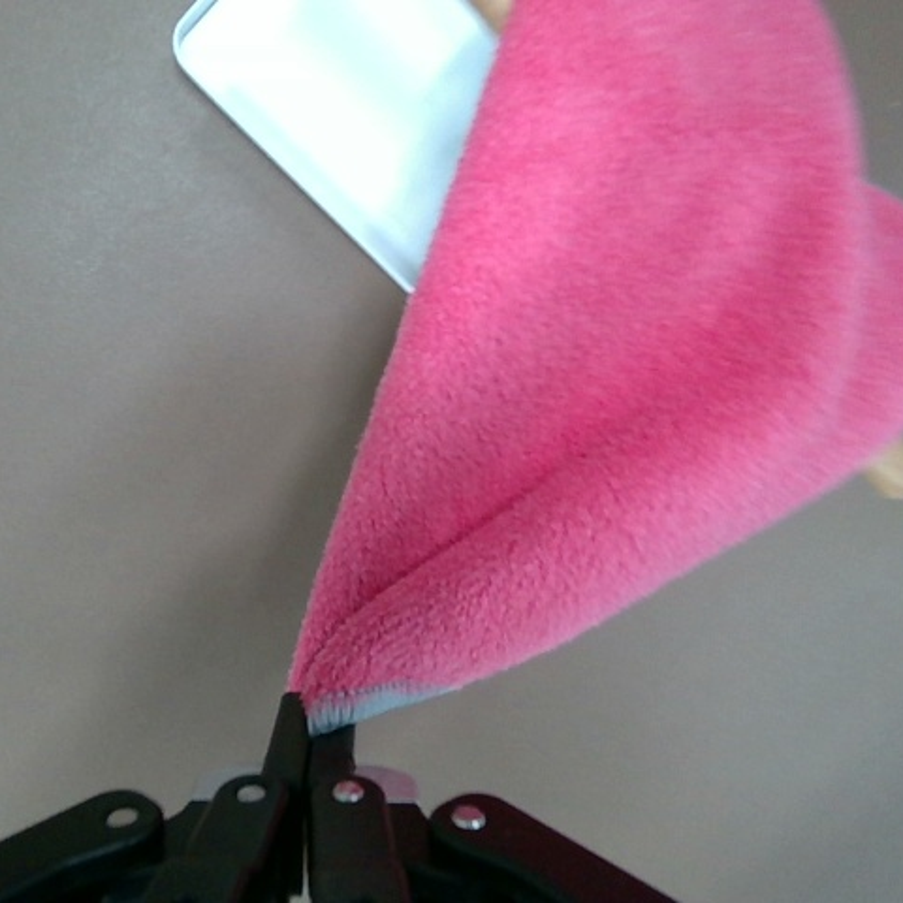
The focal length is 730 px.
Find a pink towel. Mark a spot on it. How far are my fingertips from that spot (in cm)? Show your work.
Where the fingertips would meet: pixel (317, 735), depth ≈ 16.4 cm
Pink towel: pixel (672, 320), depth ≈ 19.0 cm
Ahead = object depth − fingertip depth = 19.0 − 16.4 = 2.6 cm
Right of the fingertips ≈ 9.1 cm
Down from the fingertips ≈ -9.9 cm
Straight-line distance = √(ahead² + right² + down²) = √(2.6² + 9.1² + (-9.9)²) = 13.7 cm
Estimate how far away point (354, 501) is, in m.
0.162
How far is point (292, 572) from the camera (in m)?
0.290
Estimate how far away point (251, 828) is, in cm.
10.8
